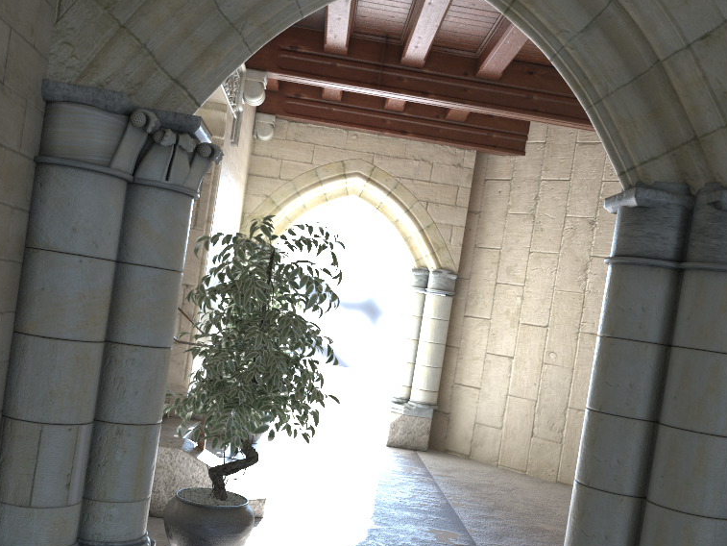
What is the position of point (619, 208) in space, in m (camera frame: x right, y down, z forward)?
(0.80, -0.20, 2.68)

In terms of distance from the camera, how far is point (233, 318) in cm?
370

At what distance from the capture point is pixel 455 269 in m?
8.23

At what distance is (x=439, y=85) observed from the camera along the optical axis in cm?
665

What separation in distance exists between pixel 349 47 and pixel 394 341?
4.29 metres

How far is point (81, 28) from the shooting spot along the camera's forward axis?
2343mm

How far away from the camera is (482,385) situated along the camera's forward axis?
26.6 ft

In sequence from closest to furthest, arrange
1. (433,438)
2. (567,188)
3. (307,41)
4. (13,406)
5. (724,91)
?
(13,406) → (724,91) → (307,41) → (567,188) → (433,438)

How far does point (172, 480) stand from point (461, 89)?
3.77 meters

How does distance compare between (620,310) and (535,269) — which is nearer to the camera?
(620,310)

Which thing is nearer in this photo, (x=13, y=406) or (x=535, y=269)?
(x=13, y=406)

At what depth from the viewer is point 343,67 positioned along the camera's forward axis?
6.61 m

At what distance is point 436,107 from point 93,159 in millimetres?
6111

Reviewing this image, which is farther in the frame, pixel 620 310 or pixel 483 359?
pixel 483 359

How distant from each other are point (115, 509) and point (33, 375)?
48cm

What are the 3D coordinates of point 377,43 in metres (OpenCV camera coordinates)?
(0.11, -1.74, 6.63)

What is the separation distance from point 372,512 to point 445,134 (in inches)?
160

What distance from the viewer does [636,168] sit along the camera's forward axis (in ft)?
8.55

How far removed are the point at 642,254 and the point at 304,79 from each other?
177 inches

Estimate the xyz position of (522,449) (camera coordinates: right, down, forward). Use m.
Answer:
(1.47, 1.62, 7.74)

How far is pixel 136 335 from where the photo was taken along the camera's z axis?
8.06 feet

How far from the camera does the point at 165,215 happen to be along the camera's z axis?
2491mm

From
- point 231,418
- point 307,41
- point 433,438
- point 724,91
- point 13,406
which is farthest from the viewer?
point 433,438
